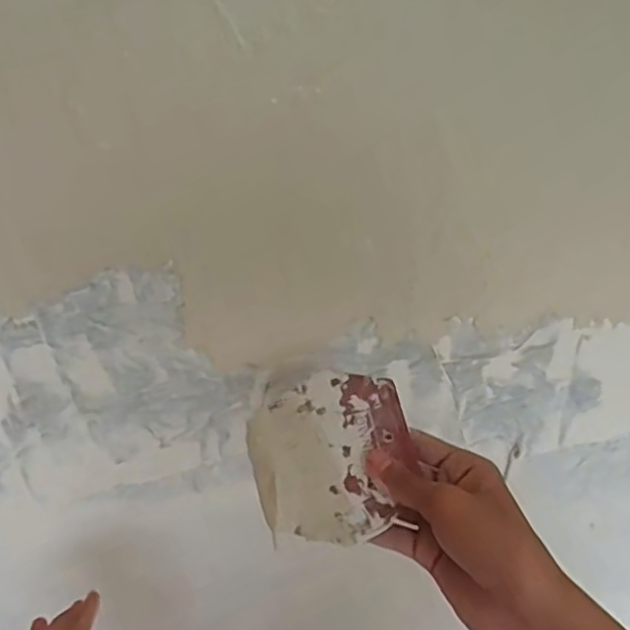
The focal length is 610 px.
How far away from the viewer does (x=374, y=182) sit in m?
0.420

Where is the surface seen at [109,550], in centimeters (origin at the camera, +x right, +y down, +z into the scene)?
(-18.3, 20.9, 54.5)

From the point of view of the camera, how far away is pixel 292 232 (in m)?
0.433

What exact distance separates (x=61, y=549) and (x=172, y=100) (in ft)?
1.298

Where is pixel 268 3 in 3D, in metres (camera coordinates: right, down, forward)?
(-0.028, -0.189, 0.372)

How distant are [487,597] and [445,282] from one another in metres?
0.231

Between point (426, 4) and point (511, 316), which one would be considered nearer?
point (426, 4)

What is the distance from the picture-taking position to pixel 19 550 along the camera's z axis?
53.3 centimetres

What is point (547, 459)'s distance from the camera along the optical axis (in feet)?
1.802

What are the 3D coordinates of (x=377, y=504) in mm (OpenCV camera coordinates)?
(37, 110, 358)

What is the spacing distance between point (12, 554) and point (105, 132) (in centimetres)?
37.7

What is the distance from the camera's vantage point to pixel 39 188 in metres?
0.403

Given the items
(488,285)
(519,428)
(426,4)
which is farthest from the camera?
(519,428)

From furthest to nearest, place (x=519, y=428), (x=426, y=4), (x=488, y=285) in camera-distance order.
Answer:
(x=519, y=428)
(x=488, y=285)
(x=426, y=4)

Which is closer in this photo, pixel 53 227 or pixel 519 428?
pixel 53 227

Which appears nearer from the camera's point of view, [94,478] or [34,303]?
[34,303]

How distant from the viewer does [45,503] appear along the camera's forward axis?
1.684 feet

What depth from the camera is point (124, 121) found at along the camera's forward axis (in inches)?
15.39

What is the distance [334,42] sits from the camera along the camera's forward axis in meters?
0.384

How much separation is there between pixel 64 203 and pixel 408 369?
283mm

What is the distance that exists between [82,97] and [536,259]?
0.342m

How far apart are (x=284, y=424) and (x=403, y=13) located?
260mm

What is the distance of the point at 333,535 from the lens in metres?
0.350
